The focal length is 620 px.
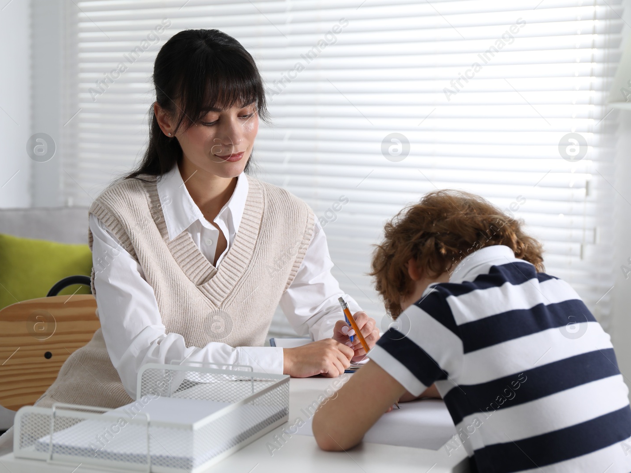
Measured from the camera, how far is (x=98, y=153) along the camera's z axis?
124 inches

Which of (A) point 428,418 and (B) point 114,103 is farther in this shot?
(B) point 114,103

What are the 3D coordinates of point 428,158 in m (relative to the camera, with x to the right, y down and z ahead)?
(0.44, -0.31, 2.44)

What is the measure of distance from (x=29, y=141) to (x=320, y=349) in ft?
9.00

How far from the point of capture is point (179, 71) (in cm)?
135

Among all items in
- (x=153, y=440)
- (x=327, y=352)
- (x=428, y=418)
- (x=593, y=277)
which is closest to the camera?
(x=153, y=440)

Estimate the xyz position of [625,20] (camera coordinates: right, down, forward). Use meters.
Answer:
(1.04, -0.73, 2.10)

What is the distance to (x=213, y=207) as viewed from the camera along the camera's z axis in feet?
4.80

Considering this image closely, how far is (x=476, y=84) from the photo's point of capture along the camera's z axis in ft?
7.63

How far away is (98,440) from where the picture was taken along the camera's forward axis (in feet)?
2.54

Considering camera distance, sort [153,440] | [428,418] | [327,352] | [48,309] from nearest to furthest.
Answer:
1. [153,440]
2. [428,418]
3. [327,352]
4. [48,309]

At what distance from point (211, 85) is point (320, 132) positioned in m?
1.34

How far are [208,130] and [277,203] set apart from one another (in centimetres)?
28

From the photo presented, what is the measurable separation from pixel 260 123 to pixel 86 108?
1.02 metres

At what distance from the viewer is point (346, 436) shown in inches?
33.1

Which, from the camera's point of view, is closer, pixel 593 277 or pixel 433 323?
pixel 433 323

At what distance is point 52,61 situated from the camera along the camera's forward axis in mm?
3284

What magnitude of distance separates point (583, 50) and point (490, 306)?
1664 mm

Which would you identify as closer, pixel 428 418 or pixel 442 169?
pixel 428 418

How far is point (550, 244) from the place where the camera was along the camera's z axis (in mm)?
2252

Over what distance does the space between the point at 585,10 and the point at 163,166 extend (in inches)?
62.1

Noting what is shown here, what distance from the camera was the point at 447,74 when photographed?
238cm

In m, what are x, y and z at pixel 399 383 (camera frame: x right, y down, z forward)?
(0.11, 0.20, 0.84)
